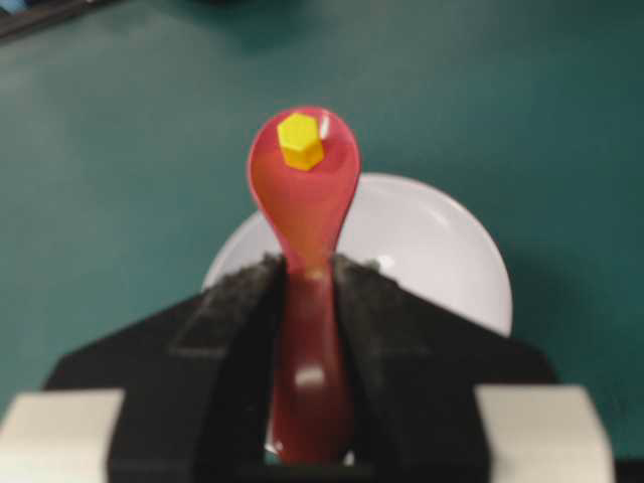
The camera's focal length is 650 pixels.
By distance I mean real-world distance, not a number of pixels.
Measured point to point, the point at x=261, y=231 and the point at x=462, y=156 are sixteen centimetres apart.
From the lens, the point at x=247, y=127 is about fifty centimetres away.
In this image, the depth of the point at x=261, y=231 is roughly thirty-five centimetres.
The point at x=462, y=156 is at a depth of forty-three centimetres.
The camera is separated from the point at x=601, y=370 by thirty-three centimetres.
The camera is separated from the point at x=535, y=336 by thirty-five centimetres.
